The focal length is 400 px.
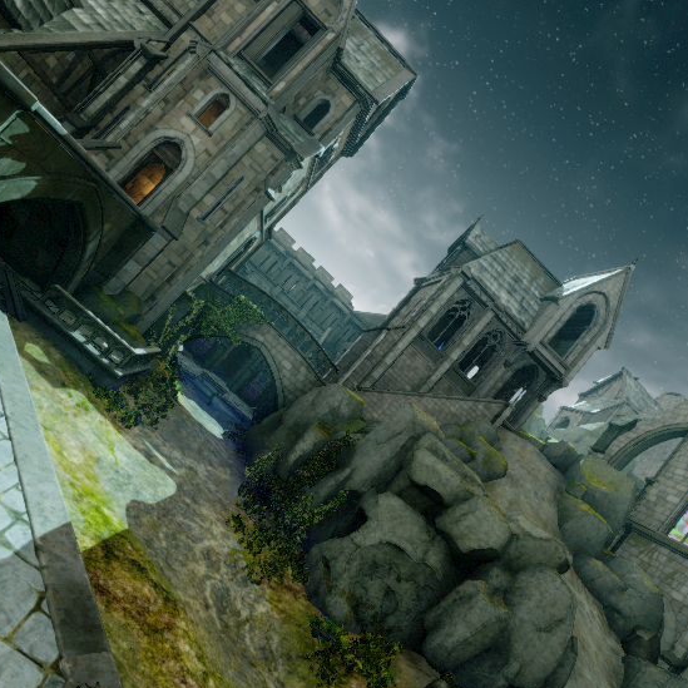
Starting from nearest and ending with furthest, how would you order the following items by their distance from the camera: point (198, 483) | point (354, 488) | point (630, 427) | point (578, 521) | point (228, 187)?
1. point (198, 483)
2. point (354, 488)
3. point (228, 187)
4. point (578, 521)
5. point (630, 427)

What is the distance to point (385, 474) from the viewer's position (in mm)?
17457

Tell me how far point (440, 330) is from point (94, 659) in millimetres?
33521

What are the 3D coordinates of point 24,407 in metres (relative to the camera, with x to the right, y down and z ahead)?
(-6.77, 1.36, 8.15)

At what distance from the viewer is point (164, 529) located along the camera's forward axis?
36.0 ft

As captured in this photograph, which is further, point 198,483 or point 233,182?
point 233,182

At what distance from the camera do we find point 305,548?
17.3m

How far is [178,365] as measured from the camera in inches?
1159

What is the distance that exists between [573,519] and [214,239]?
22.9m

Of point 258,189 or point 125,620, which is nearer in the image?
point 125,620

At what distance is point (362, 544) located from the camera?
14085 millimetres

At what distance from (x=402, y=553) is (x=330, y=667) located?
14.8 feet

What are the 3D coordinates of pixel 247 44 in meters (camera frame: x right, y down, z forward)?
(-4.66, -14.33, 19.26)

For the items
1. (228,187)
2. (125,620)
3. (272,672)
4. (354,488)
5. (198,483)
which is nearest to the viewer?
(125,620)

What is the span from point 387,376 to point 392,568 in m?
14.8

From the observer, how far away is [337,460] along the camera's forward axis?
19.4m

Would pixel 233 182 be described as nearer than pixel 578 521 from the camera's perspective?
Yes

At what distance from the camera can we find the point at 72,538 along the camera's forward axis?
6.25 metres

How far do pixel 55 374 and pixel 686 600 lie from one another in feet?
92.0

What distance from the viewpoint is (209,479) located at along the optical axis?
1659 cm

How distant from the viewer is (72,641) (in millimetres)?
4880

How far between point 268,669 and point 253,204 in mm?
17699

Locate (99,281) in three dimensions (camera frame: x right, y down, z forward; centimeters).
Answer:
(-1023, -261, 1633)
